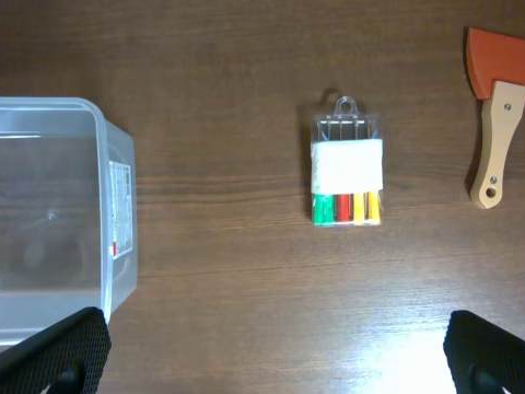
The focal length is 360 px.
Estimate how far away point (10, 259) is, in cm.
36.2
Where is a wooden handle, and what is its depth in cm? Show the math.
Location: (501, 115)
Edge pixels: (478, 206), (509, 83)
Size in the image = sqrt((509 - 478)^2 + (206 - 83)^2) = 127 px
Actual size: about 12.9 cm
Distance = focal length * actual size / size in the image = 360 * 12.9 / 127 = 36.6 cm
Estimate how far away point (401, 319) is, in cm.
37.4
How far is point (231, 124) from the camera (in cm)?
36.9
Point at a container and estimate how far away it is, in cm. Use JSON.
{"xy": [32, 245], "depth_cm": 36.2}
